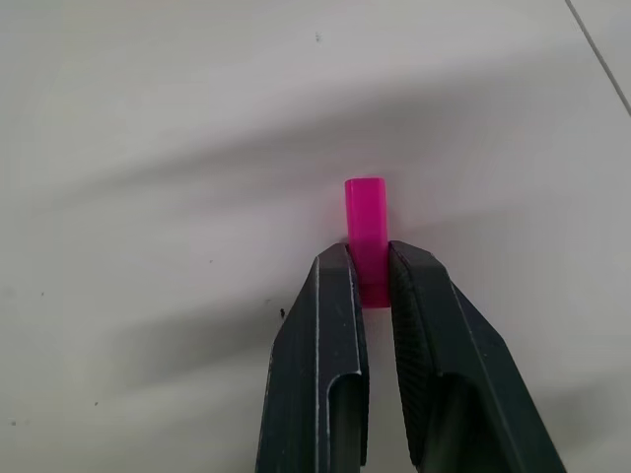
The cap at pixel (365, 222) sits 9.2 cm from the camera.
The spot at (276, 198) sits 10.9 cm from the camera.
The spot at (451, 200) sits 11.4 cm from the camera.
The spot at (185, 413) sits 9.7 cm from the camera.
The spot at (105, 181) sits 10.6 cm from the camera.
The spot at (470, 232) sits 11.3 cm from the camera.
